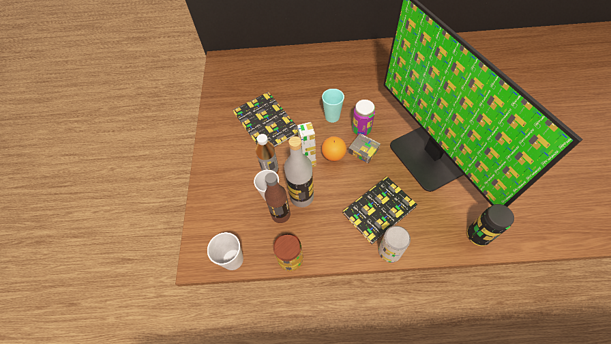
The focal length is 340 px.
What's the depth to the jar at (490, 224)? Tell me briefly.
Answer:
Somewhere near 87.1 centimeters.
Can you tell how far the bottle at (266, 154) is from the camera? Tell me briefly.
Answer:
Roughly 101.2 centimeters.
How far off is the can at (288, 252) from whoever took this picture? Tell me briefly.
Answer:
About 88.2 centimeters from the camera.
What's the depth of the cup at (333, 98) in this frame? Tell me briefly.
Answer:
Around 120.0 centimeters.
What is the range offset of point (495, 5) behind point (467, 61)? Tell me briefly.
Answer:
By about 54.5 centimeters.
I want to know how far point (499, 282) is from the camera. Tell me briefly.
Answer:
I'd say 151.8 centimeters.
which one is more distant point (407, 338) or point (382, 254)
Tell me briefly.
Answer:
I'd go with point (407, 338).
